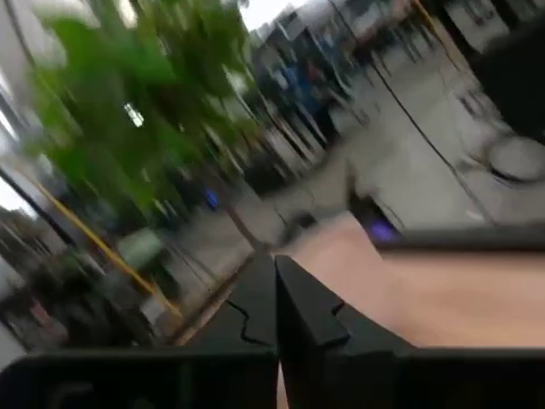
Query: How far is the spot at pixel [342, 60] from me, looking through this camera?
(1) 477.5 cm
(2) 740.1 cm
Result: (1) 477.5 cm
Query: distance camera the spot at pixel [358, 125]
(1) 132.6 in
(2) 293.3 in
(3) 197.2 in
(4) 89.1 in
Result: (3) 197.2 in
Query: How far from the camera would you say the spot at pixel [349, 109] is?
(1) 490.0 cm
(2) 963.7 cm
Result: (1) 490.0 cm
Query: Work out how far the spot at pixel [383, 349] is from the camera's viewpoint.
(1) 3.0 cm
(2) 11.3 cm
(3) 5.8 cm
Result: (3) 5.8 cm
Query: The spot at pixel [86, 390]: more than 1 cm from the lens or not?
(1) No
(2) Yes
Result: (2) Yes
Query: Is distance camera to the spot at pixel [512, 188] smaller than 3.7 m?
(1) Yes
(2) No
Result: (1) Yes
